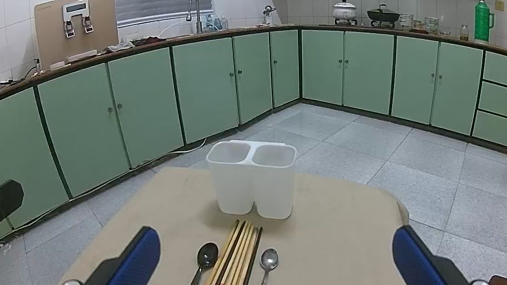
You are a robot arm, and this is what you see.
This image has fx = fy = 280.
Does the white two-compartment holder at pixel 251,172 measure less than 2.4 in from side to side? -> No
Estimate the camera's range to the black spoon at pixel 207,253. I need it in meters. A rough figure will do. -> About 0.43 m
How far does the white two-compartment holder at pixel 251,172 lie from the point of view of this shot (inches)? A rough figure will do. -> About 18 in
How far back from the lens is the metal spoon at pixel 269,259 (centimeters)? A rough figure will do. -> About 42 cm
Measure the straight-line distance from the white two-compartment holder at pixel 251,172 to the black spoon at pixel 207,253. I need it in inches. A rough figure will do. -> About 6 in
